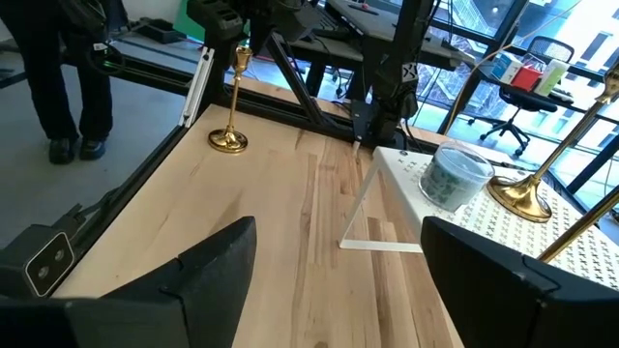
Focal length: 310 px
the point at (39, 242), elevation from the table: 0.058m
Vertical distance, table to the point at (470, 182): 0.189m
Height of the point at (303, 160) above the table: 0.000m
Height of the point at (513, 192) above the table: 0.167m
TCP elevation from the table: 0.236m
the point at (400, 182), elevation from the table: 0.156m
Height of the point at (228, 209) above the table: 0.000m
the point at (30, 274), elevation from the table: 0.048m
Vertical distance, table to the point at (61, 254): 0.033m
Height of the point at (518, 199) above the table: 0.166m
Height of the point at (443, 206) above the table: 0.159m
